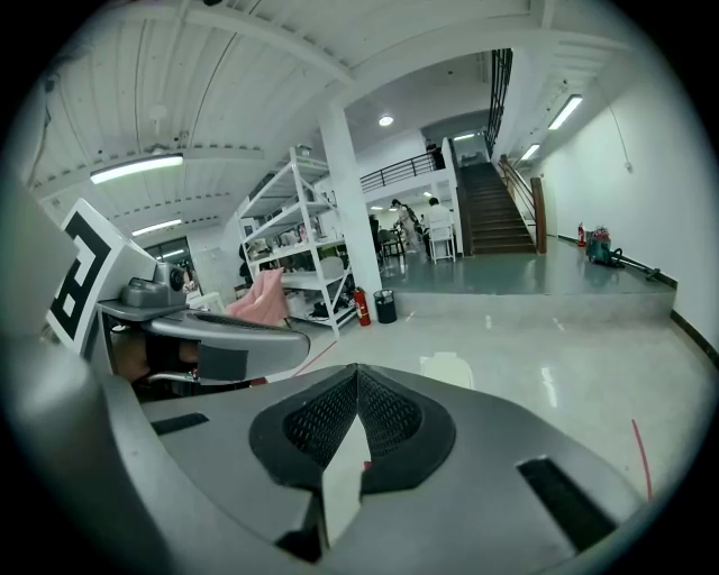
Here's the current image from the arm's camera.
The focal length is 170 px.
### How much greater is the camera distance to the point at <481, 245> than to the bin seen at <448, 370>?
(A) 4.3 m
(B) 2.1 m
(B)

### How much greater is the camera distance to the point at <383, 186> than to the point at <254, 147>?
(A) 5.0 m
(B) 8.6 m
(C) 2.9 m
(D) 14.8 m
(A)

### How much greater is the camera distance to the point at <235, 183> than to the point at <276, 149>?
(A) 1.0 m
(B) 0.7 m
(B)

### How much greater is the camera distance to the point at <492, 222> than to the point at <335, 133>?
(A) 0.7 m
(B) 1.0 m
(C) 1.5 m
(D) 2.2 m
(C)

